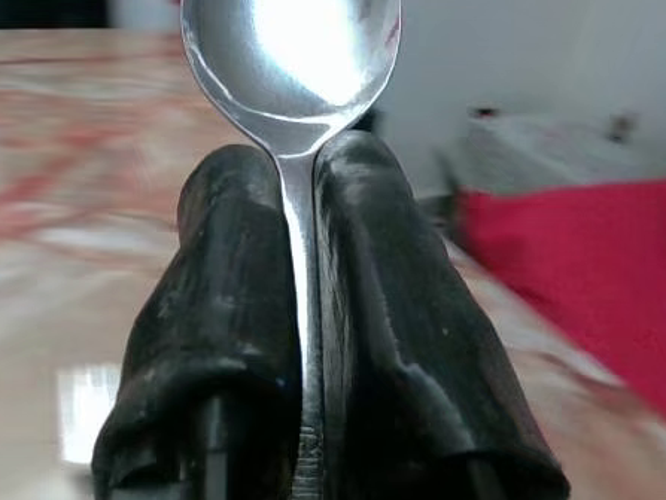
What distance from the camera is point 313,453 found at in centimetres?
7.3

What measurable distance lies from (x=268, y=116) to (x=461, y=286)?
0.052 m

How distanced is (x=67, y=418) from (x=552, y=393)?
200 millimetres

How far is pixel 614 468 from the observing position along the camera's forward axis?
236 millimetres

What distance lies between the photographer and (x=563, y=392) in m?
0.268

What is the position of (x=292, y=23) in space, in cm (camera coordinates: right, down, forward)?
(-0.7, -4.0, 10.5)

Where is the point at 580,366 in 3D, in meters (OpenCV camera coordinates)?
(0.115, 0.055, 0.286)

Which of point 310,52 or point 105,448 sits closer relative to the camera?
point 105,448

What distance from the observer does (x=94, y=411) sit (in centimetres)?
20.9

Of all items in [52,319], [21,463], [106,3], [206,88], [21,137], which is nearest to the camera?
[206,88]

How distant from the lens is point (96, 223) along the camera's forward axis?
313mm

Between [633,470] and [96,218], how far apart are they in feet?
0.915

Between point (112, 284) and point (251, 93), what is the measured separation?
19.6cm

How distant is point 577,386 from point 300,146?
0.721 ft

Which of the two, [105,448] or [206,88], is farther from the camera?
[206,88]

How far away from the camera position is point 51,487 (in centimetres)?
18.2

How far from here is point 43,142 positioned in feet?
1.276

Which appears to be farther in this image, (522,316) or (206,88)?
(522,316)

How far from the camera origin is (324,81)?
10.6 centimetres

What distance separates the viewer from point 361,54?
4.22 inches

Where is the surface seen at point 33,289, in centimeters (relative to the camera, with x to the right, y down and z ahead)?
(-13.8, 1.8, 26.1)

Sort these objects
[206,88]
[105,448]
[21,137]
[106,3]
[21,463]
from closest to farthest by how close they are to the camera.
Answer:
[105,448], [206,88], [21,463], [21,137], [106,3]

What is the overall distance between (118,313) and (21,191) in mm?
132
